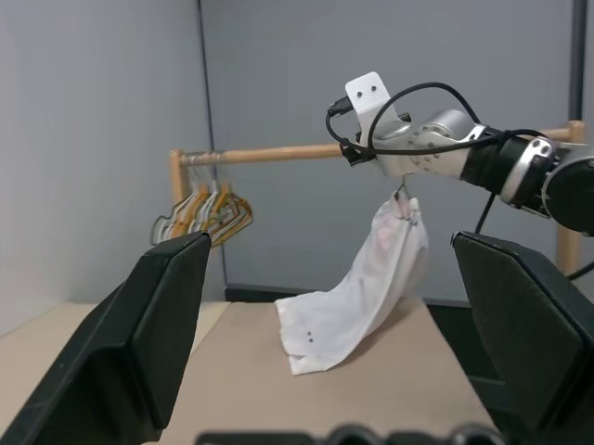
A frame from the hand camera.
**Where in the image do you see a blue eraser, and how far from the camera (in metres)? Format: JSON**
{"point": null, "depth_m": null}

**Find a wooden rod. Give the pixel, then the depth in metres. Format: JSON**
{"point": [277, 153], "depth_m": 0.718}

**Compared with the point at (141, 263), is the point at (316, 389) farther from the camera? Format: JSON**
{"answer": true}

